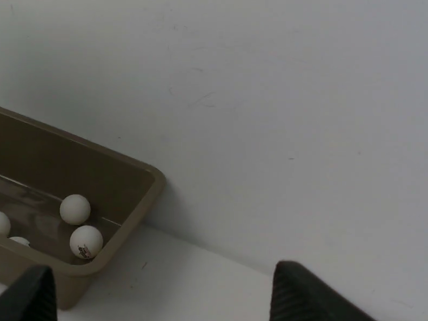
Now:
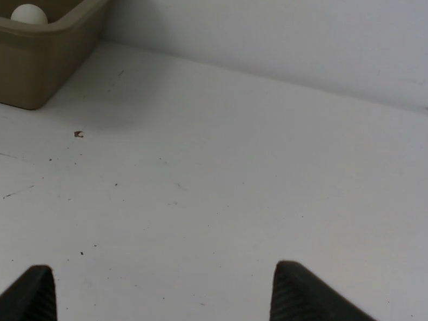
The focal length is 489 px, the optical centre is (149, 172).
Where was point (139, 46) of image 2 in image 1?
[165, 230]
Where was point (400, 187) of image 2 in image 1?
out of view
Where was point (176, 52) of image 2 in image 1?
[197, 240]
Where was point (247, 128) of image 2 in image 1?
out of view
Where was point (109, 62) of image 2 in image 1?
[137, 251]
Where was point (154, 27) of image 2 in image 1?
[180, 219]
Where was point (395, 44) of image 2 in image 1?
[389, 274]
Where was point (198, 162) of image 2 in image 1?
out of view
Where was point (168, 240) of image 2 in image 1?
out of view
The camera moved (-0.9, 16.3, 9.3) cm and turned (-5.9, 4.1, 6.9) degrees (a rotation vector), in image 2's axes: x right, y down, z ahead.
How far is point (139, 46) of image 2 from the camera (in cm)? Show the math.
Match in image 1: (165, 230)
Lens distortion: small
Corrected for the turn = (165, 230) rotated by (5.9, -4.1, -6.9) degrees = (134, 179)
Parallax in y = 179 - 46 = 133 px
Pixels from centre = 179 - 172 = 7 px
Depth = (focal length * move down - pixels from centre * move ahead) / parallax = (489 * 16.3 - 7 * 9.3) / 133 = (7970.7 - 65.1) / 133 = 7905.6 / 133 = 59.4 cm
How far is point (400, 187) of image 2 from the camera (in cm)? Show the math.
Match in image 1: out of view, so can't triangulate
Depth by eye ≈ 43.3 cm
